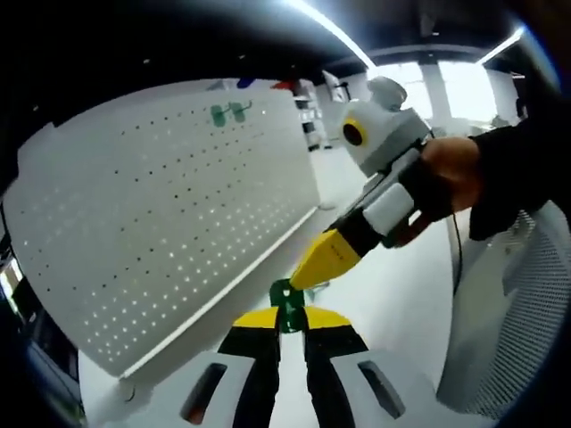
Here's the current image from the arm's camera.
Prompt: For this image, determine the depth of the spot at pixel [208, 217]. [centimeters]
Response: approx. 31 centimeters

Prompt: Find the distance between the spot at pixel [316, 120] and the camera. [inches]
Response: approx. 158 inches

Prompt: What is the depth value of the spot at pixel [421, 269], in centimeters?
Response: approx. 25 centimeters

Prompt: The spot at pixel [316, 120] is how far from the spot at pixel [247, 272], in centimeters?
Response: approx. 441 centimeters

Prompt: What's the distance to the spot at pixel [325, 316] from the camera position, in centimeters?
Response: approx. 9 centimeters

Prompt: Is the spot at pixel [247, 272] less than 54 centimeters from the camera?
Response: yep

